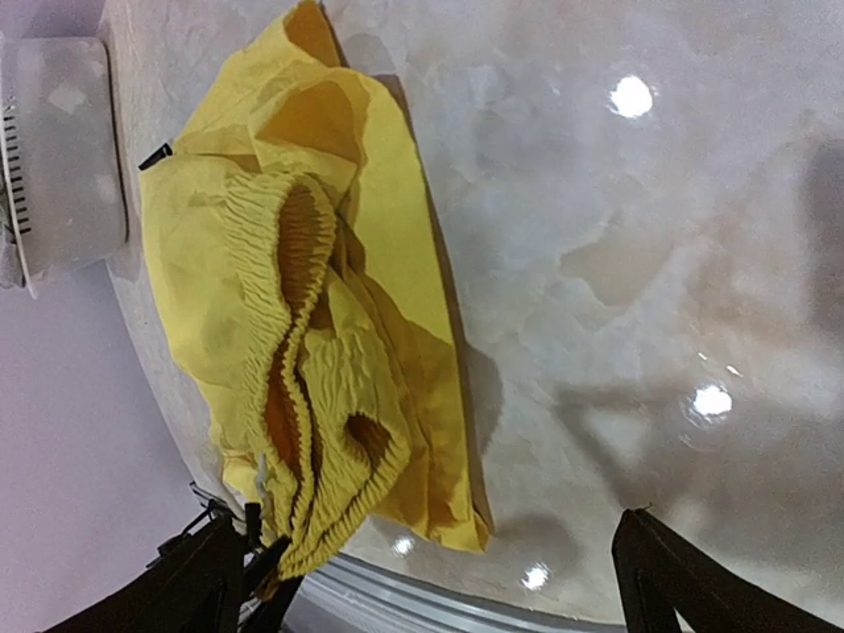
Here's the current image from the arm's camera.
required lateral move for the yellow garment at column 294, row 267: Left.
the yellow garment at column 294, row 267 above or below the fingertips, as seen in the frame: Above.
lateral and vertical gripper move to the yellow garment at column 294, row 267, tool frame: 0.057 meters left / 0.026 meters up.
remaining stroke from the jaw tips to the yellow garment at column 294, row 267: 0.120 meters.
